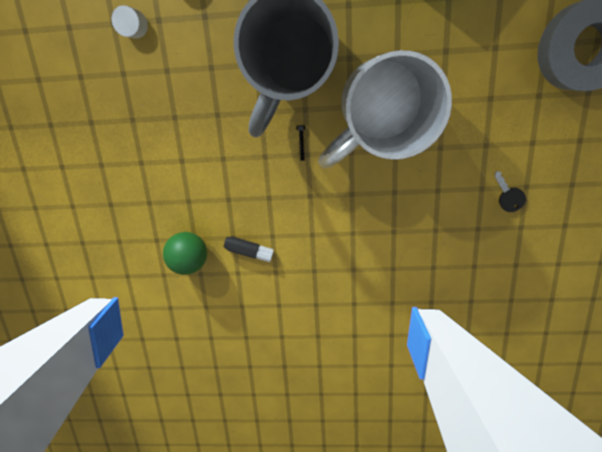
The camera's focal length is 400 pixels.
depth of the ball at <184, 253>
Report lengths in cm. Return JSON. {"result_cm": 37.5}
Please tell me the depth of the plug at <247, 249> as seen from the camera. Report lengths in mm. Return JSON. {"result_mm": 400}
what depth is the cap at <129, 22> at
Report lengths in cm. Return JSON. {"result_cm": 33.0}
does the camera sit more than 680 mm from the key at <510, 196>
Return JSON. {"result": false}
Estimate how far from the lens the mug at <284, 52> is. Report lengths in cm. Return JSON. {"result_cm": 34.3}
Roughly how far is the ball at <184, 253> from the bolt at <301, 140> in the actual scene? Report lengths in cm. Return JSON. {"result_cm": 15.2}
